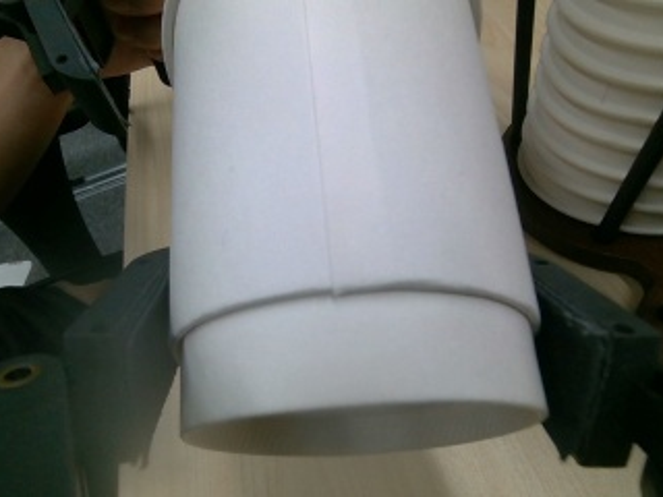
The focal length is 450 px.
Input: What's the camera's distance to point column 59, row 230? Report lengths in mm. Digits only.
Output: 417
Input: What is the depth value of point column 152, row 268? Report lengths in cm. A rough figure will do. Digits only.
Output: 8
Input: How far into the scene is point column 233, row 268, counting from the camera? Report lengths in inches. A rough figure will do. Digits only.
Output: 2
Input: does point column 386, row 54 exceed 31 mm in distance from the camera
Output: Yes.
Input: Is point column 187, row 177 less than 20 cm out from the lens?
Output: Yes.
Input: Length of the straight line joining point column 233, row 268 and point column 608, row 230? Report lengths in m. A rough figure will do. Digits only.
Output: 0.17
